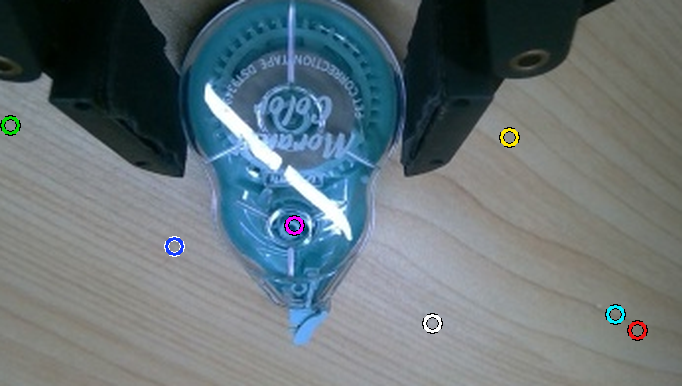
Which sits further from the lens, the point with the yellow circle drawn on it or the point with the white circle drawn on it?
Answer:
point with the white circle drawn on it
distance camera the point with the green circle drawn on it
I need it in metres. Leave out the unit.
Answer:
0.112
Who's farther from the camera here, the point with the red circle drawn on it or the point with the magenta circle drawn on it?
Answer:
point with the red circle drawn on it
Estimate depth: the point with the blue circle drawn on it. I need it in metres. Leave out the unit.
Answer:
0.129
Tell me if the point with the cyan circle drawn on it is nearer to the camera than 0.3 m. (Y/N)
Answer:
Y
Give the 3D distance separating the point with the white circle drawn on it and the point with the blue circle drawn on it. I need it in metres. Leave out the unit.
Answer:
0.086
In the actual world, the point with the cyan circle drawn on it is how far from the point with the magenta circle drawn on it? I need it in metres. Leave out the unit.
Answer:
0.119
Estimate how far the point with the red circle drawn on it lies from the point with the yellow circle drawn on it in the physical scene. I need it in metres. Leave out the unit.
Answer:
0.088
